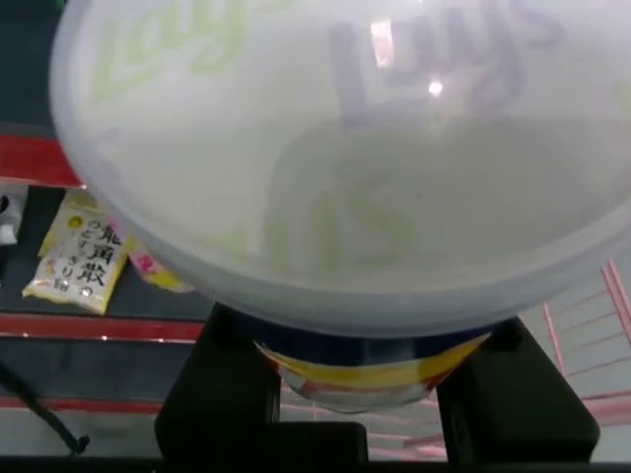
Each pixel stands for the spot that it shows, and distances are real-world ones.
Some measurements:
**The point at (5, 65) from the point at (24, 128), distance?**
0.082 meters.

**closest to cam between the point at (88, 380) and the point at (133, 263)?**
The point at (133, 263).

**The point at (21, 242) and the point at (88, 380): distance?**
0.430 meters.

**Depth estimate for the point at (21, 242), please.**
0.723 meters.

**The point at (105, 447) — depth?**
1.028 meters.

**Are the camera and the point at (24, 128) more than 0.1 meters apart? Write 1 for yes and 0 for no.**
1

